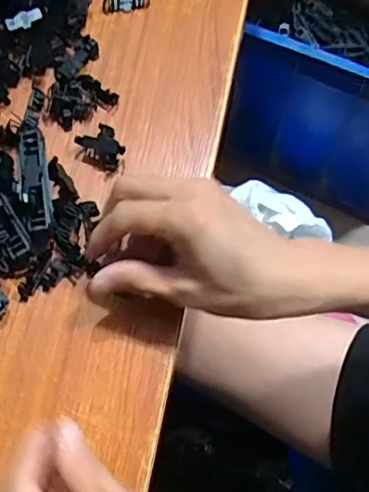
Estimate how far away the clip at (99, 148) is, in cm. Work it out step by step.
Opposite edges: (87, 135), (111, 173)
Real size ≈ 3.1 cm
Size in the image = sqrt((111 - 87)^2 + (173 - 135)^2) = 45 px
Focal length ≈ 550 px
Distance from the camera = focal length * real size / size in the image = 550 * 3.1 / 45 = 37.9 cm
